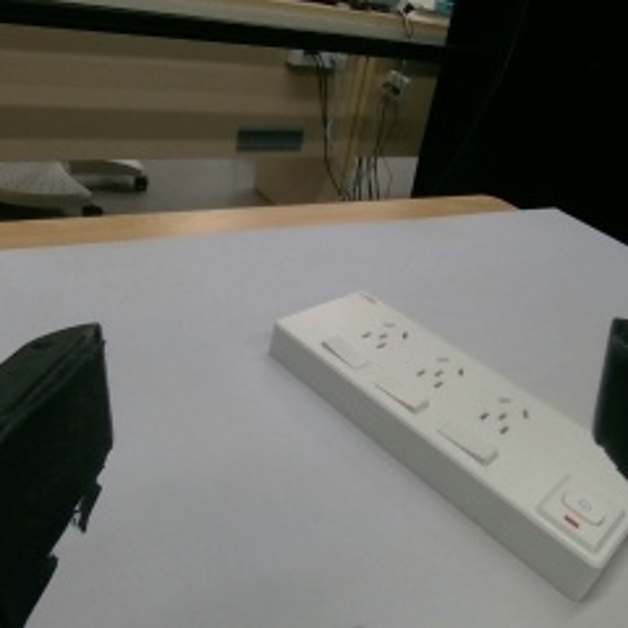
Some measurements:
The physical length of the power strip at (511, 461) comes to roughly 20.8 cm.
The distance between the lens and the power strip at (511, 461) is 28.3 cm.
